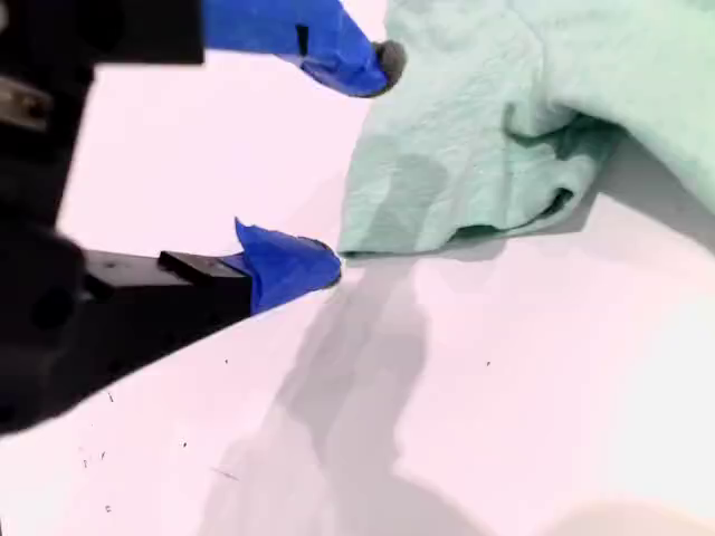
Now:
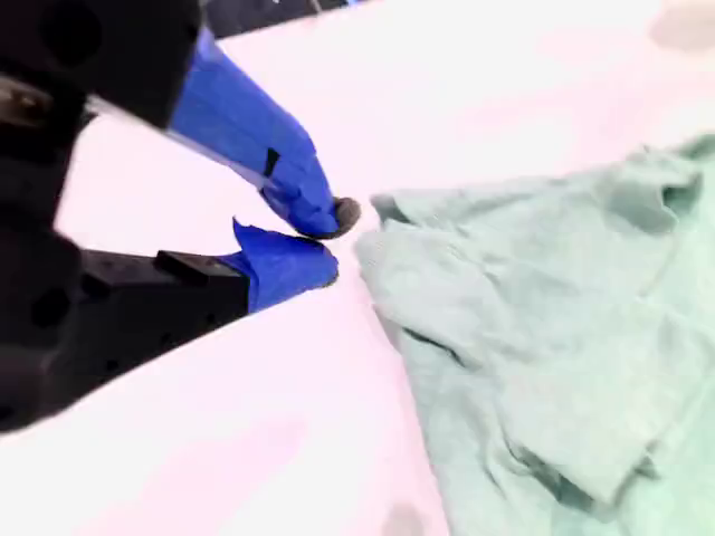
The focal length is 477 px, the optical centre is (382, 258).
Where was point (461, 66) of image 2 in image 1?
out of view
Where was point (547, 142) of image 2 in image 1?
out of view
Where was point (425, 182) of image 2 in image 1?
out of view
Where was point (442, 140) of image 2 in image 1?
out of view
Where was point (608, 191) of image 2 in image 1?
out of view
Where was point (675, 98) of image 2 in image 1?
out of view
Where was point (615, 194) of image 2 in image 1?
out of view
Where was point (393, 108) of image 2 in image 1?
out of view
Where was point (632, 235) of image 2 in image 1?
out of view
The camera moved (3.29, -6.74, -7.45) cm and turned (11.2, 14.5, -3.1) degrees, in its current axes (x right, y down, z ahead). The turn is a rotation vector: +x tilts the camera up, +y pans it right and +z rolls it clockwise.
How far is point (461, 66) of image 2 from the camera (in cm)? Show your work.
In image 1: out of view, so can't triangulate
Estimated depth ≈ 33.3 cm
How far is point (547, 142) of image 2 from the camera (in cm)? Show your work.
In image 1: out of view, so can't triangulate
Estimated depth ≈ 25.2 cm
